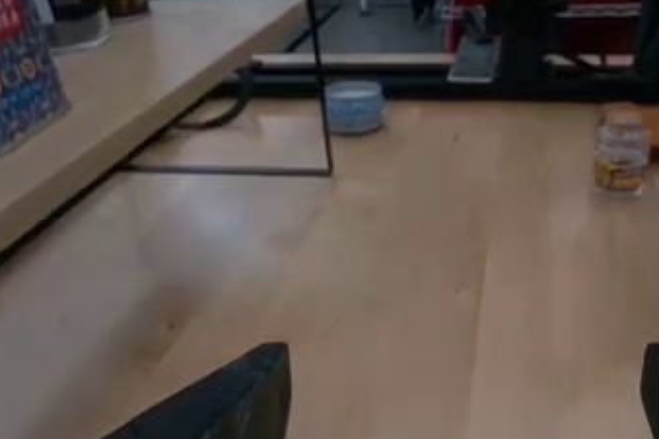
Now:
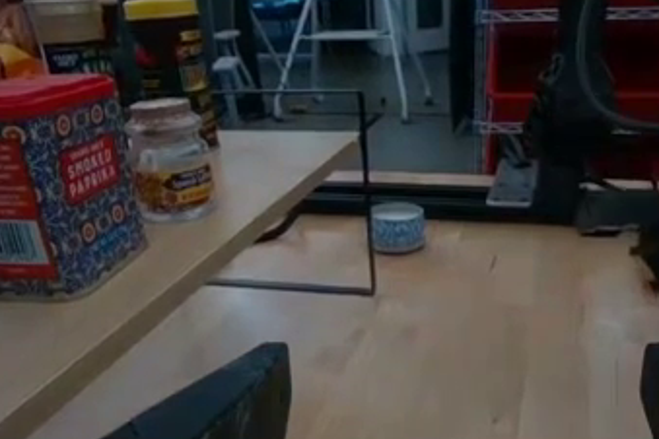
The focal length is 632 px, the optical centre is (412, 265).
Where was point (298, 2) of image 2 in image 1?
out of view
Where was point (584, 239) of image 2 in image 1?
[548, 114]
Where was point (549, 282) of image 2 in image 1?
[512, 157]
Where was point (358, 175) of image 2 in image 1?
[310, 56]
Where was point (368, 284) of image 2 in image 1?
[325, 165]
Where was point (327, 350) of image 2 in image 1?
[284, 231]
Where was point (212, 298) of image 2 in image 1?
[162, 187]
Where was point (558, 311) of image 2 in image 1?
[522, 184]
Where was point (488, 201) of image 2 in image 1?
[449, 77]
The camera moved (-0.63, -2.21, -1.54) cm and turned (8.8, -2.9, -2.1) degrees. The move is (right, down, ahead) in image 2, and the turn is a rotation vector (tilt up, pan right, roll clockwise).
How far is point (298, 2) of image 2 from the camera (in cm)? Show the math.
In image 1: out of view, so can't triangulate
Depth ≈ 414.4 cm
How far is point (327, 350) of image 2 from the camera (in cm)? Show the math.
In image 1: (284, 231)
Lens distortion: small
Without the rotation = (284, 231) rotated by (-8.8, 2.9, 2.1) degrees = (316, 324)
Disparity in y = 324 - 350 = -26 px
Pixels from centre = 324 - 265 = 59 px
Depth = (focal length * move down - pixels from centre * move ahead) / disparity = (632 * (-2.21) - 59 * (-1.54)) / (-26) = (-1396.72 - (-90.86)) / (-26) = -1305.86 / (-26) = 50.2 cm
